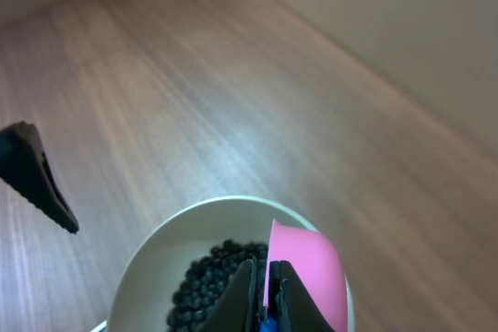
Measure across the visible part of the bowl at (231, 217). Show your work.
Real size ≈ 14.2 cm
Edge pixels: (109, 313), (276, 202)
Size in the image = √((276 - 109)² + (313 - 202)²) = 201 px
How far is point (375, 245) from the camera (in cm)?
31.0
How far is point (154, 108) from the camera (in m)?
0.449
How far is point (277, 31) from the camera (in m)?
0.512
